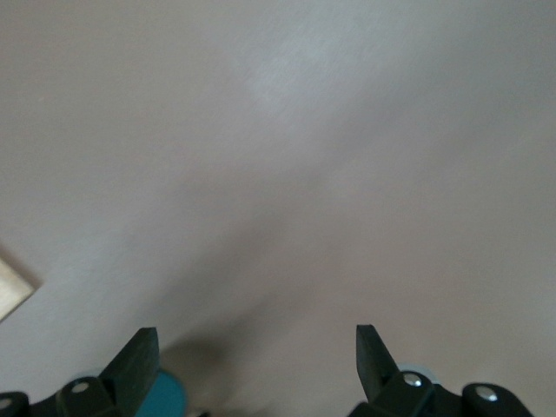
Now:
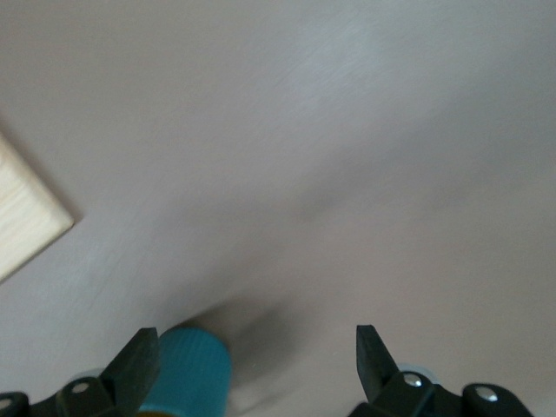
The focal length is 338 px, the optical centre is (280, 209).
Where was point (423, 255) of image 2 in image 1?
[335, 295]
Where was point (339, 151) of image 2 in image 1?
[252, 217]
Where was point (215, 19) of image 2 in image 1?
[132, 116]
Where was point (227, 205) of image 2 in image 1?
[162, 268]
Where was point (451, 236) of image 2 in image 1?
[357, 278]
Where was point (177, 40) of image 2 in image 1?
[101, 136]
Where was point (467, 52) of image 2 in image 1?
[354, 125]
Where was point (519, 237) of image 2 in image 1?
[416, 273]
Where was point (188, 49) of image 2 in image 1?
[112, 143]
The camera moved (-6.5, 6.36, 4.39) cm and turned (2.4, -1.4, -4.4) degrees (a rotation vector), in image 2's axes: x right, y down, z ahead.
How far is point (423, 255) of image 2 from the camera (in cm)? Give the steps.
In image 1: (335, 295)
Lens distortion: small
With the camera's turn undone = (335, 295) rotated by (-2.4, 1.4, 4.4) degrees = (337, 315)
Shift in x = 337 - 423 = -86 px
Pixels from centre = 337 - 280 = 57 px
Depth = (focal length × move right - pixels from centre × move ahead) / shift = (338 × (-6.5) - 57 × 4.39) / (-86) = (-2197 - 250.23) / (-86) = -2447.23 / (-86) = 28.5 cm
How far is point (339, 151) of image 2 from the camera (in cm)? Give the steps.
In image 1: (252, 217)
Lens distortion: small
With the camera's turn undone = (252, 217) rotated by (-2.4, 1.4, 4.4) degrees = (259, 229)
Shift in x = 259 - 339 = -80 px
Pixels from centre = 259 - 280 = -21 px
Depth = (focal length × move right - pixels from centre × move ahead) / shift = (338 × (-6.5) - (-21) × 4.39) / (-80) = (-2197 - (-92.19)) / (-80) = -2104.81 / (-80) = 26.3 cm
